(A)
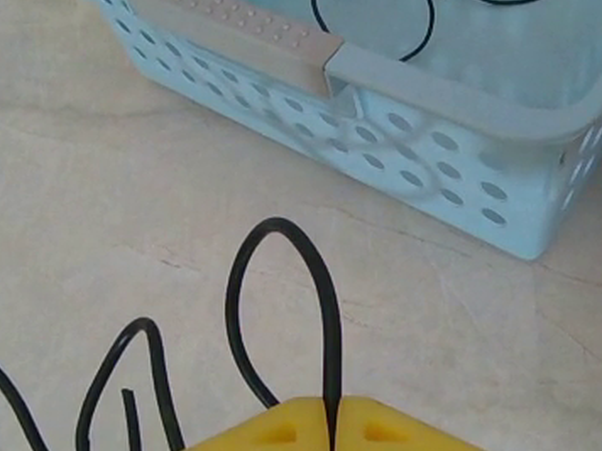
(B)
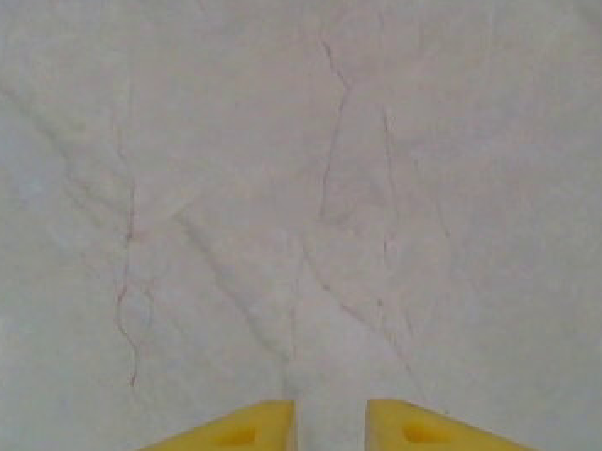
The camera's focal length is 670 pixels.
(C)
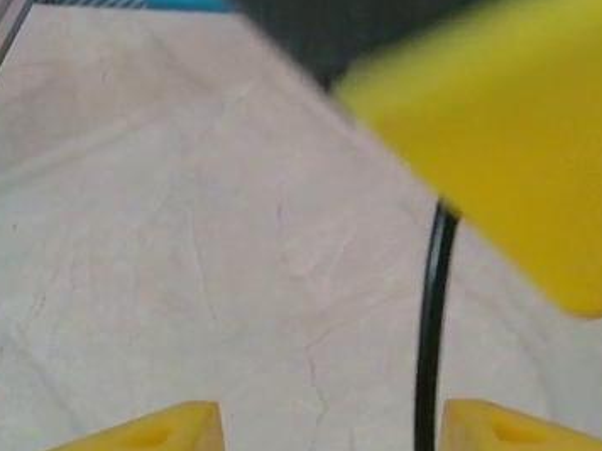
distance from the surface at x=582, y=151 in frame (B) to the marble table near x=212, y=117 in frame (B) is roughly 0.143 m
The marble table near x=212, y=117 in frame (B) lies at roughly 0.256 m from the camera.
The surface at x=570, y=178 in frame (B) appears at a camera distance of 0.244 m.
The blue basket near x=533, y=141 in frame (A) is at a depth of 0.141 m.
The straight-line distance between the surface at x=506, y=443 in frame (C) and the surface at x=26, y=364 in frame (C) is 0.309 m.
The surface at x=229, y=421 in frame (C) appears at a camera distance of 0.325 m.
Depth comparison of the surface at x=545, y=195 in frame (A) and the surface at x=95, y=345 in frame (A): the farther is the surface at x=95, y=345 in frame (A).
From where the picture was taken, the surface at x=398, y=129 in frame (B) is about 0.254 m away.
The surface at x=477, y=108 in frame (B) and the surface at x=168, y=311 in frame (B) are 0.141 m apart.
